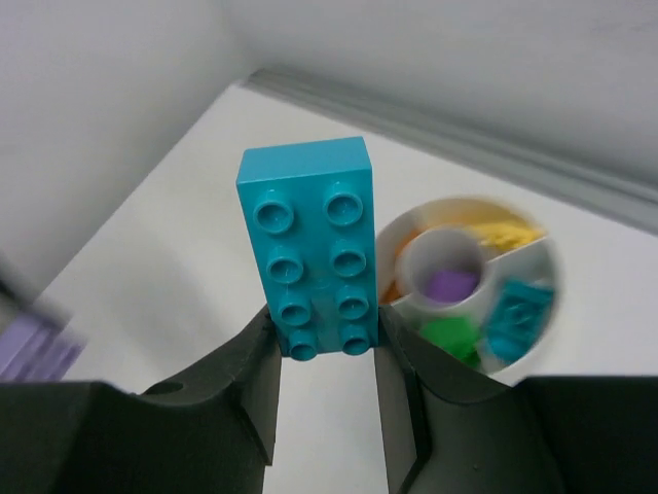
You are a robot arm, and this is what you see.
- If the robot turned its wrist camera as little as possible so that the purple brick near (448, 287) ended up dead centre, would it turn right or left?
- right
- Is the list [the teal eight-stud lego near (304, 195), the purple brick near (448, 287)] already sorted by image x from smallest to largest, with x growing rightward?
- yes
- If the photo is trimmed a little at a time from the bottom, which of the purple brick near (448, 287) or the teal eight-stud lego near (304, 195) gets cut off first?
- the purple brick
